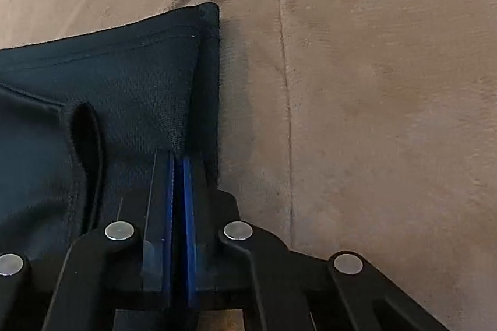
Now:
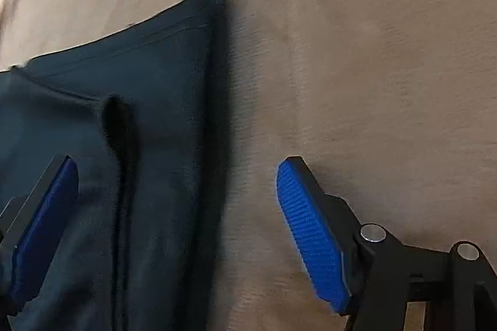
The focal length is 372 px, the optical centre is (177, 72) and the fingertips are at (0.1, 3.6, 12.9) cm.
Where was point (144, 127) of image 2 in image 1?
[114, 141]
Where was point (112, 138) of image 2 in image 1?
[79, 148]
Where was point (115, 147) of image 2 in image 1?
[82, 158]
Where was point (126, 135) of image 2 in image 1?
[96, 147]
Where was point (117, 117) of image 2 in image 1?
[88, 126]
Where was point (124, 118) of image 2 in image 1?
[95, 128]
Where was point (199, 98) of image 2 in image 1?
[182, 117]
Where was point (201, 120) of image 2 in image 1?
[182, 142]
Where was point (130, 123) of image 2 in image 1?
[100, 134]
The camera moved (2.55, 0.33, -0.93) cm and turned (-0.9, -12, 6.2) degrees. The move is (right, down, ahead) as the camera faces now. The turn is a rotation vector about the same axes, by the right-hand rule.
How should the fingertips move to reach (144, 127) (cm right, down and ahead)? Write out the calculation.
Match in image 1: (114, 141)
Lens distortion: small
Without the rotation = (114, 141) rotated by (0.9, 12, -6.2) degrees = (200, 136)
Disparity in x = 200 - 144 = 56 px
Pixels from centre = 200 - 177 = 23 px
Depth = (focal length · move right - pixels from centre · move ahead) / disparity = (372 · 2.55 - 23 · (-0.93)) / 56 = (948.6 - (-21.39)) / 56 = 969.99 / 56 = 17.3 cm
Right of the camera = (x - centre x) · depth / focal length = (144 - 177) · 17.3 / 372 = -1.5 cm
Down from the camera = (y - centre y) · depth / focal length = (127 - 72) · 17.3 / 372 = 2.6 cm
From the fingertips = (right, down, depth) - fingertips = (-1.5, 2.6, 17.3) - (0.1, 3.6, 12.9) = (-1.6, -1.0, 4.4) cm
Is that point where the fingertips would close? no
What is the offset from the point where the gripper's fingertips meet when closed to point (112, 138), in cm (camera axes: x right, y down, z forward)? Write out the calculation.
Match in image 1: (79, 148)
Lens distortion: small
Without the rotation = (79, 148) rotated by (0.9, 12, -6.2) degrees = (167, 145)
Disparity in x = 167 - 112 = 55 px
Pixels from centre = 167 - 177 = -10 px
Depth = (focal length · move right - pixels from centre · move ahead) / disparity = (372 · 2.55 - (-10) · (-0.93)) / 55 = (948.6 - 9.3) / 55 = 939.3 / 55 = 17.1 cm
Right of the camera = (x - centre x) · depth / focal length = (112 - 177) · 17.1 / 372 = -3.0 cm
Down from the camera = (y - centre y) · depth / focal length = (138 - 72) · 17.1 / 372 = 3.0 cm
From the fingertips = (right, down, depth) - fingertips = (-3.0, 3.0, 17.1) - (0.1, 3.6, 12.9) = (-3.1, -0.6, 4.2) cm
Is that point where the fingertips would close? no
